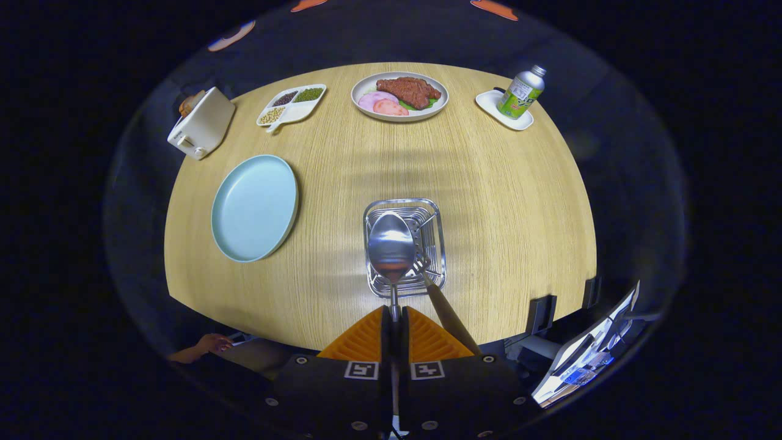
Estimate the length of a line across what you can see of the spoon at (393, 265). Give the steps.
True size ≈ 3.0 cm
Endpoints: (376, 270), (414, 261)
Size in the image = sqrt((414 - 376)^2 + (270 - 261)^2) = 39 px
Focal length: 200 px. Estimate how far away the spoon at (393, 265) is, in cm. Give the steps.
Depth = focal length * true size / size in the image = 200 * 3.0 / 39 = 15.4 cm
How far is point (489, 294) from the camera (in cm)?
27.1
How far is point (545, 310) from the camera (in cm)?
24.7
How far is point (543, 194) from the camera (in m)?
0.29
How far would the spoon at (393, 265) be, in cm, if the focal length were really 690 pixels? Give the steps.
Depth = focal length * true size / size in the image = 690 * 3.0 / 39 = 53.1 cm
